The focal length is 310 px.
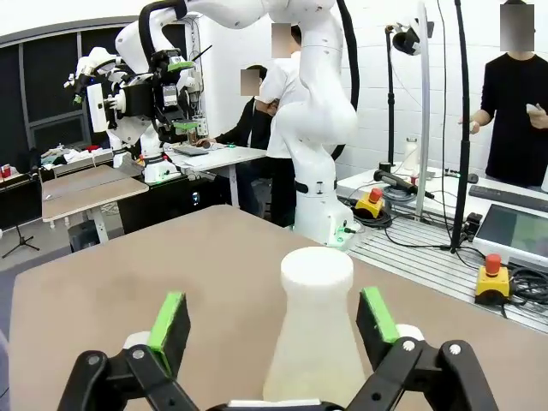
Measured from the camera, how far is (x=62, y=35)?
3164 mm

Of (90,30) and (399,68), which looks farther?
(90,30)

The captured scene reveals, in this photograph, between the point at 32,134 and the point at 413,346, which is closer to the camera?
the point at 413,346

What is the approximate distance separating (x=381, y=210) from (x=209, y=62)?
434.8cm

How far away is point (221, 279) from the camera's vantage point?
0.506 metres

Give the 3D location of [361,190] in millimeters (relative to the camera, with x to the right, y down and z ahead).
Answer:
(338, -78, 1149)

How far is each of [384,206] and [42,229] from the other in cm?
404.7

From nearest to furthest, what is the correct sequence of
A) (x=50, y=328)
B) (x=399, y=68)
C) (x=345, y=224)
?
(x=50, y=328)
(x=345, y=224)
(x=399, y=68)

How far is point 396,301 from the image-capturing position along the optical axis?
0.412 metres

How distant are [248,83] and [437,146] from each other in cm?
167.6

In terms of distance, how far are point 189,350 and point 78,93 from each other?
1.756 m

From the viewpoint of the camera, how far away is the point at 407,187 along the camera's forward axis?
41.36 inches

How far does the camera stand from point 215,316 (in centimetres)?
41.8

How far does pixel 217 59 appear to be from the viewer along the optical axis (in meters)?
4.251

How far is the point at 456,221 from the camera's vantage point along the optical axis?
0.674 m

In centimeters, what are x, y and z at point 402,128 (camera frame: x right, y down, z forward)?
(116.1, -74.3, 254.1)

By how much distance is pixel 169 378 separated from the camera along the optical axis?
85 mm
